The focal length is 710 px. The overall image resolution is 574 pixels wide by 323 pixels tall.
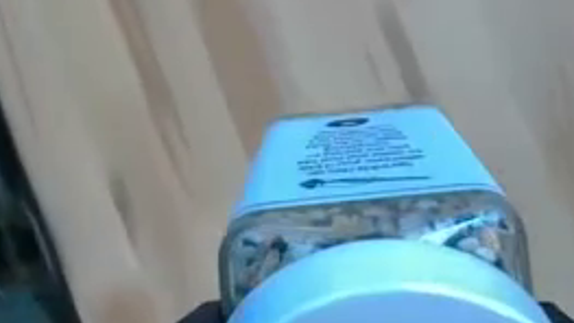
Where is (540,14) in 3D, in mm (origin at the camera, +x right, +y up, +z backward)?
(111, 64, -309)

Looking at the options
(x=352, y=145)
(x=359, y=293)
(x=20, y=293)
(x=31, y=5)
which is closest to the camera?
(x=359, y=293)

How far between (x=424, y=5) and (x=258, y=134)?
104 millimetres

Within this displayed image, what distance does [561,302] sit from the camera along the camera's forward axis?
0.305m

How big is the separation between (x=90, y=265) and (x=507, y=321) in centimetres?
37.4

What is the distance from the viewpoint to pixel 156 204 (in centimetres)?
39.4

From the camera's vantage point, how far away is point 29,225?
415mm

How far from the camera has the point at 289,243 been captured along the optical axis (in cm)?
9.4

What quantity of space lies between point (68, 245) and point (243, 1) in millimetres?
177

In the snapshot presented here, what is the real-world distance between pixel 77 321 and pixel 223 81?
17.1 cm

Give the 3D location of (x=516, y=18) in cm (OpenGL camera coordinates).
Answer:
(10.1, 6.3, -31.3)

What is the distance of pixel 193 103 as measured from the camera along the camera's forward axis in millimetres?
383

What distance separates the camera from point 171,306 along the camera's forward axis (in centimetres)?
39.1

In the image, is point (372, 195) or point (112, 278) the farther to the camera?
point (112, 278)

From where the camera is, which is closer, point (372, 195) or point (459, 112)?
point (372, 195)

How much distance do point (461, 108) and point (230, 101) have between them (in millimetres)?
120

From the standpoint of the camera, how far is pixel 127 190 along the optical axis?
402 mm

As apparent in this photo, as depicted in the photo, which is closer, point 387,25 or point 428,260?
point 428,260

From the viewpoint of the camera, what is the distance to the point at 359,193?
0.099 m

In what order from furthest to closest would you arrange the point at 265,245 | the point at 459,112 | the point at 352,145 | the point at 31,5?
the point at 31,5 → the point at 459,112 → the point at 352,145 → the point at 265,245

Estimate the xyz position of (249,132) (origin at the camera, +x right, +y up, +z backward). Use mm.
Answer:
(-19, 15, -369)

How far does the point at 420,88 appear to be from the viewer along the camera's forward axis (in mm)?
331
